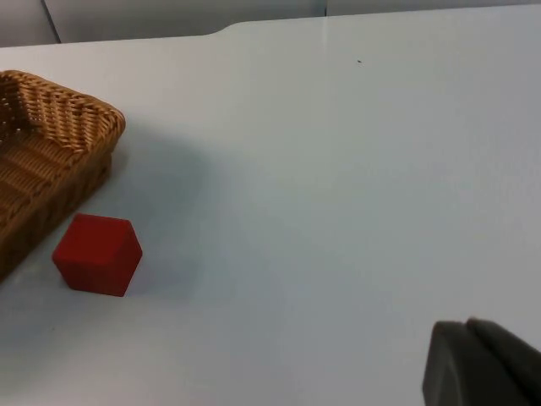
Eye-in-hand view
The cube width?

approx. 7.2 centimeters

